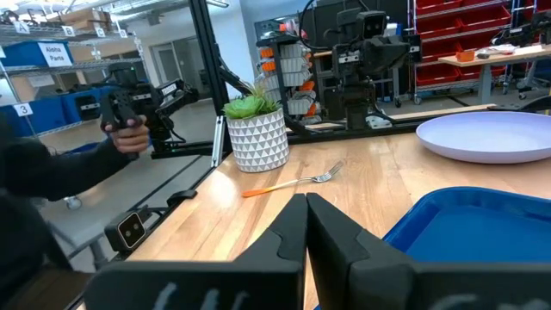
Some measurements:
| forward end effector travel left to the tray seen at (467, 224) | 19.2 centimetres |
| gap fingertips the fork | 43.2 centimetres |
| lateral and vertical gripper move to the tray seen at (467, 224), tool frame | right by 22.4 centimetres and down by 14.1 centimetres |
